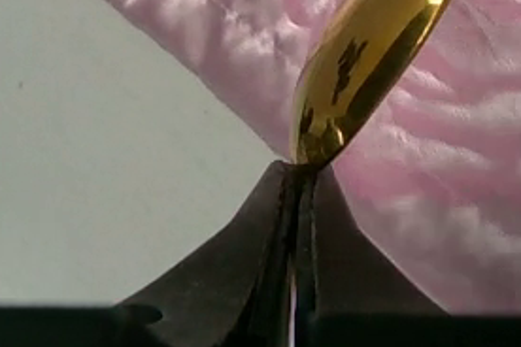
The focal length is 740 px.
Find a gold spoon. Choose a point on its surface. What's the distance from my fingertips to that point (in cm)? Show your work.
Where the fingertips would meet: pixel (303, 180), depth ≈ 14.9 cm
Gold spoon: pixel (382, 25), depth ≈ 12.7 cm
Forward = object depth - fingertip depth = 12.7 - 14.9 = -2.2 cm
Right of the fingertips ≈ 1.4 cm
Down from the fingertips ≈ -2.9 cm
Total distance = √(forward² + right² + down²) = √((-2.2)² + 1.4² + (-2.9)²) = 3.9 cm
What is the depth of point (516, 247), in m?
0.218
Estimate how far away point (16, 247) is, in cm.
34.2
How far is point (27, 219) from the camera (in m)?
0.338
